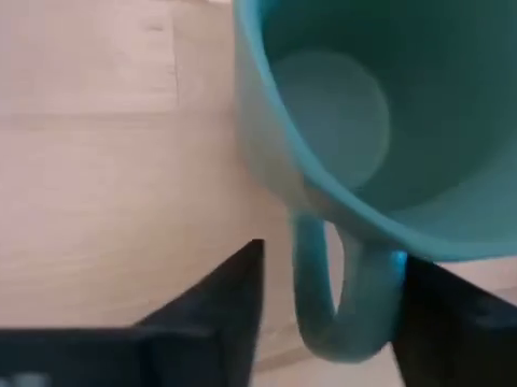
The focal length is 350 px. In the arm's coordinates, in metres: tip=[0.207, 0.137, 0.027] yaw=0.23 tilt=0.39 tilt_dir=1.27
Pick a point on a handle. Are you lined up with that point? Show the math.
Handle: at (347, 333)
Spot straight below the gripper: (319, 251)
Offset right in the image ≈ -0.002 m
Offset up in the image ≈ -0.014 m
Image right, in the arm's axes = (cos(yaw), sin(yaw)) = (cos(0.23), sin(0.23)) = (0.974, 0.228)
Image up, in the arm's axes = (-sin(yaw), cos(yaw)) = (-0.228, 0.974)
Move = offset right × image right + offset up × image up = -0.002 × (0.974, 0.228) + (-0.014) × (-0.228, 0.974) = (0.001, -0.014) m
Target = tip + move = (0.207, 0.137) + (0.001, -0.014) = (0.208, 0.123) m
Distance to move = √(0.001² + (-0.014)²) = 0.014 m
Lined up (within 0.02 m)? 0.014 < 0.02, so yes
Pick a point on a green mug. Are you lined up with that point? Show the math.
Green mug: at (359, 119)
Spot straight below the gripper: (319, 251)
Offset right in the image ≈ 0.027 m
Offset up in the image ≈ 0.048 m
Image right, in the arm's axes = (cos(yaw), sin(yaw)) = (cos(0.23), sin(0.23)) = (0.974, 0.228)
Image up, in the arm's axes = (-sin(yaw), cos(yaw)) = (-0.228, 0.974)
Move = offset right × image right + offset up × image up = 0.027 × (0.974, 0.228) + 0.048 × (-0.228, 0.974) = (0.015, 0.053) m
Target = tip + move = (0.207, 0.137) + (0.015, 0.053) = (0.222, 0.190) m
Distance to move = √(0.015² + 0.053²) = 0.055 m
Lined up (within 0.02 m)? 0.055 ≥ 0.02, so no
